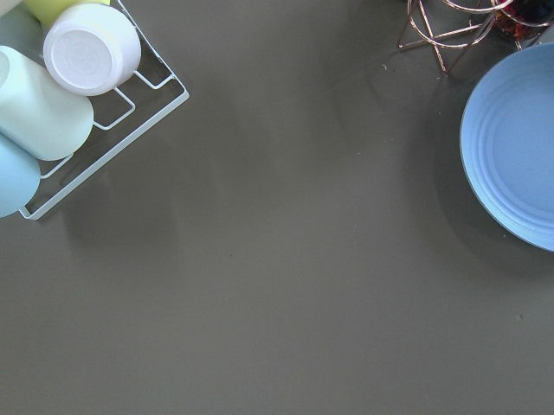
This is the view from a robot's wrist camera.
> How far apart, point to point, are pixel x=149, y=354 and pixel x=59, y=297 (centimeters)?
Approximately 12.0 cm
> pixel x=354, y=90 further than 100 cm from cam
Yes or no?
No
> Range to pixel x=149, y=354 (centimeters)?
Approximately 43.1 cm
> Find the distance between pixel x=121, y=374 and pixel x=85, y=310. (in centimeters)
Approximately 8.0 cm
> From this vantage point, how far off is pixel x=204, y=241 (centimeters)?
Approximately 44.4 cm
